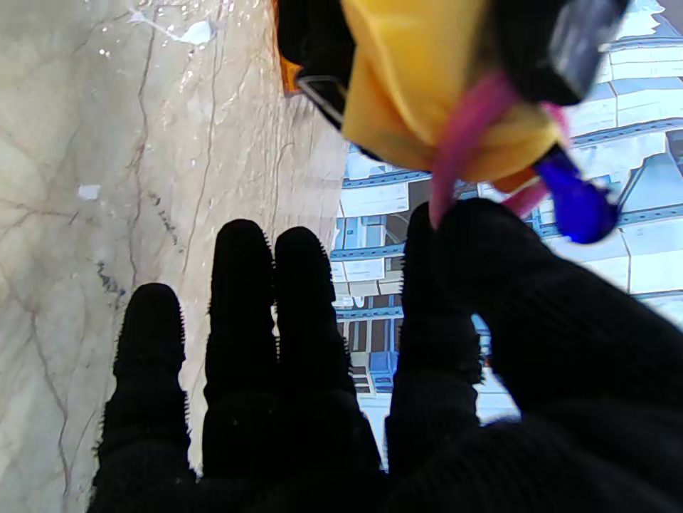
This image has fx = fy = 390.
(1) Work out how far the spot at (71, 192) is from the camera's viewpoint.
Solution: Approx. 6.4 inches
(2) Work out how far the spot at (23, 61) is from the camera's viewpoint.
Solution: Approx. 5.6 inches
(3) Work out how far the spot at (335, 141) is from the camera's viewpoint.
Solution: Approx. 25.0 inches
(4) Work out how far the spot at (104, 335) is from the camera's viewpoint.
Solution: Approx. 7.2 inches
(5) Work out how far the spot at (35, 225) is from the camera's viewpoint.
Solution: Approx. 5.8 inches
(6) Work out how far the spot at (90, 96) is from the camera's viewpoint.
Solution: Approx. 6.8 inches
